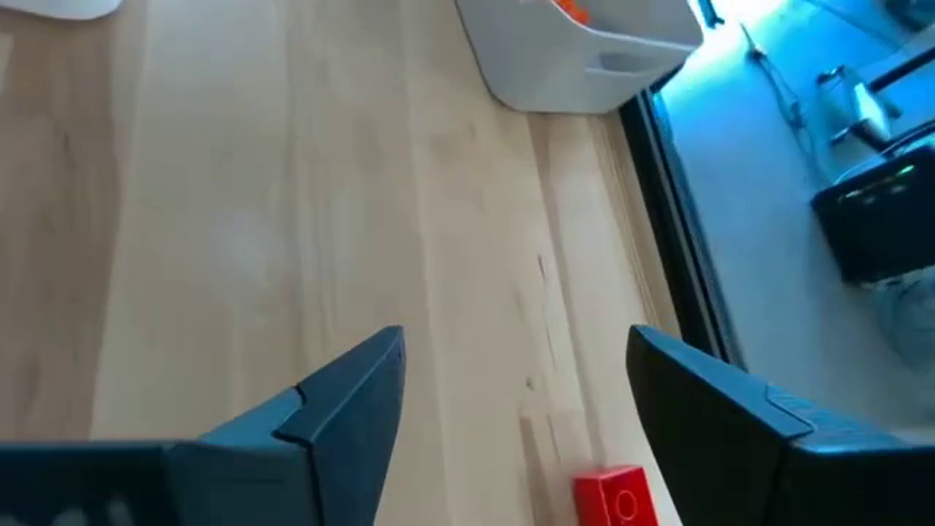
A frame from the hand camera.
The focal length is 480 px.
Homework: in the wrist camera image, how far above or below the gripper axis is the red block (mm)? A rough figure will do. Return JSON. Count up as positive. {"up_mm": -129}
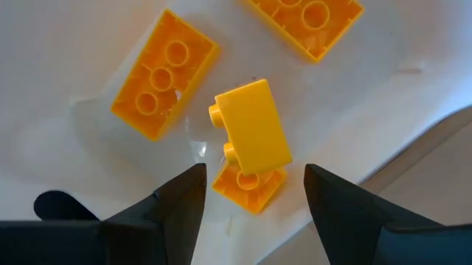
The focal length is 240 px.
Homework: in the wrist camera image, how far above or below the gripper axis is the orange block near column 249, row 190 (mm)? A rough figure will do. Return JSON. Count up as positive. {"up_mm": -28}
